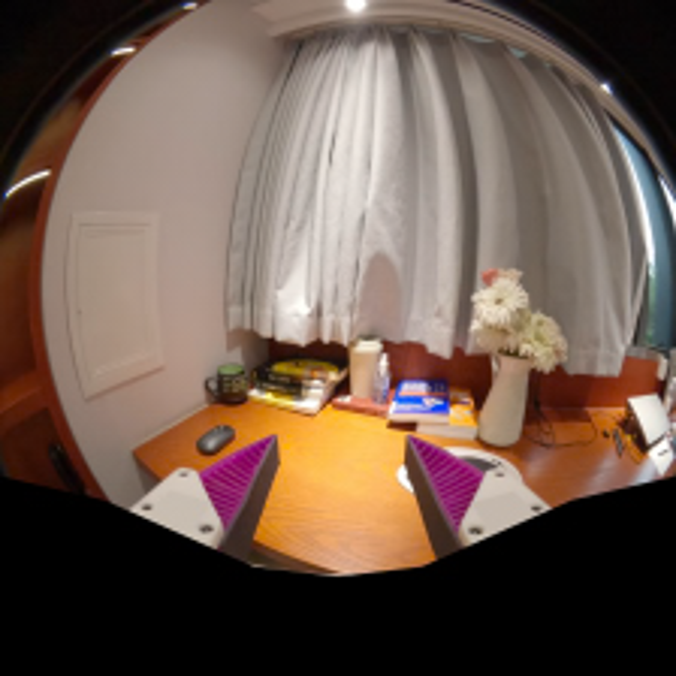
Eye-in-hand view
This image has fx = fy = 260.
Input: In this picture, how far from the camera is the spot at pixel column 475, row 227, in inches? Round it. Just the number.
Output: 22
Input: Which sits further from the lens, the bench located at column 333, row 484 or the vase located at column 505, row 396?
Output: vase
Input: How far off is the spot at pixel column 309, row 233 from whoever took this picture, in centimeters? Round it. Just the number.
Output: 62
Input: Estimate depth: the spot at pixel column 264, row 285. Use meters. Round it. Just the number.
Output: 0.66
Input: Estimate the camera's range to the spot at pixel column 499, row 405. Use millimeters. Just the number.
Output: 499
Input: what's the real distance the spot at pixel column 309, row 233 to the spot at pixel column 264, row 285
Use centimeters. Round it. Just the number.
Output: 18
